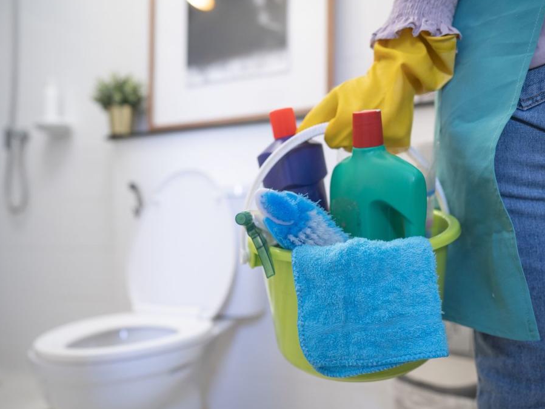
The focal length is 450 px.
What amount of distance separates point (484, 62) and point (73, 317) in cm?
146

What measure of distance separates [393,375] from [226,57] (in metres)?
0.97

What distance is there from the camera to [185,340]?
0.89 meters

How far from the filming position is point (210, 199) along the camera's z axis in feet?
3.58

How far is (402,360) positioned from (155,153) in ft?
3.28

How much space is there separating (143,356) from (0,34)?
144cm

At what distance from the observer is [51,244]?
1551 millimetres

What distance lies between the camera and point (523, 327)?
0.47 metres

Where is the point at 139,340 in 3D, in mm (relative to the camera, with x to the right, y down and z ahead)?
(-312, 318, 1035)

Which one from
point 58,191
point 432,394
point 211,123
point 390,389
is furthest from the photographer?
point 58,191

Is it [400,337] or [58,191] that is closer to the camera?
[400,337]

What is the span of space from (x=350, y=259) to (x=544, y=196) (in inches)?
8.4

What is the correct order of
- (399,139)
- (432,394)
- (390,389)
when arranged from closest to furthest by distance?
(399,139), (432,394), (390,389)

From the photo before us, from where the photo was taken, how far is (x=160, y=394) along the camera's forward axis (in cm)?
88

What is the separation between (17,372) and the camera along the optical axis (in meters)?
1.61

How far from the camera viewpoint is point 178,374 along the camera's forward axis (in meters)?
0.91

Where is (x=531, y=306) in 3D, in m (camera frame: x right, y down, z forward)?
(0.26, 0.10, 0.47)

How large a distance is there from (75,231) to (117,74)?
55cm

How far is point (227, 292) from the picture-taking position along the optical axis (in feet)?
3.44

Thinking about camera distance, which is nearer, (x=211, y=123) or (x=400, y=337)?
(x=400, y=337)

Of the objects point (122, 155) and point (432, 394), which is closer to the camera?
point (432, 394)

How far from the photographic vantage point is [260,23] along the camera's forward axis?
46.7 inches

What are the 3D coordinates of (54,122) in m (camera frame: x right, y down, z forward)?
(-0.71, -0.27, 1.43)
